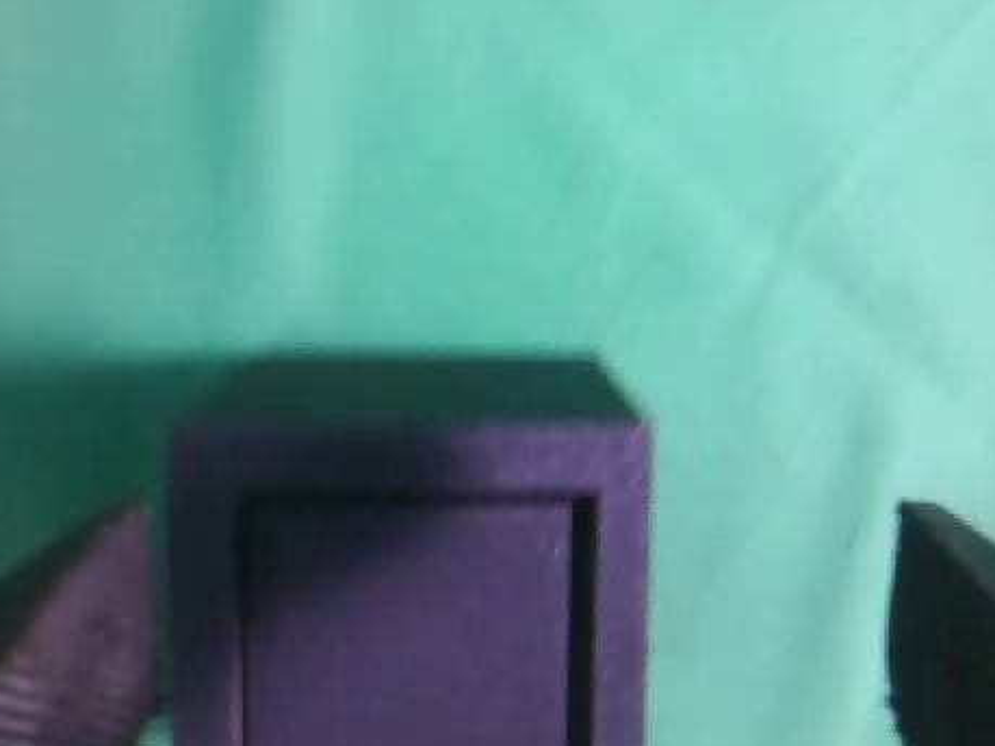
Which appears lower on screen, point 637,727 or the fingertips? In the camera image, point 637,727 appears lower than the fingertips.
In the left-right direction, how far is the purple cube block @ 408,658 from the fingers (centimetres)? Approximately 1.7 cm to the left.
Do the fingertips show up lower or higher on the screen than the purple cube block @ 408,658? The fingertips are higher in the photo.
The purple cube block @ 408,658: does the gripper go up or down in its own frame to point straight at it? Shift down.
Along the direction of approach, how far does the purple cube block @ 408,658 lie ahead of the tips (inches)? The purple cube block @ 408,658 is 1.5 in ahead.
